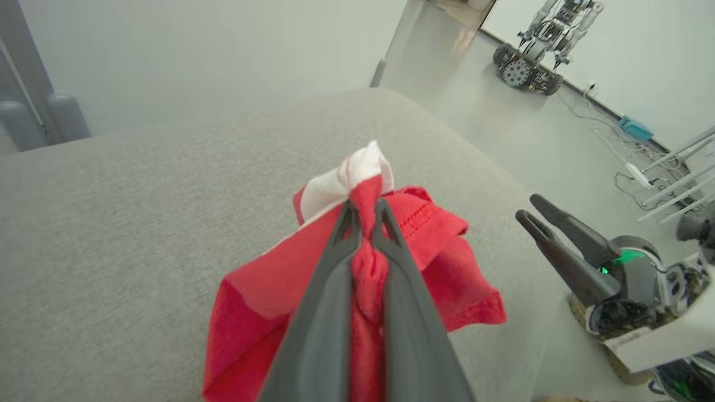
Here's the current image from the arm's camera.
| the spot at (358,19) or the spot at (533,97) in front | The spot at (358,19) |
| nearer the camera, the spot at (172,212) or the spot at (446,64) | The spot at (172,212) |
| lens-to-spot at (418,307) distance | 2.5 inches |
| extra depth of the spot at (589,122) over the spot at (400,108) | 81.5 inches |
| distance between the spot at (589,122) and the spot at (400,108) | 121.0 inches |
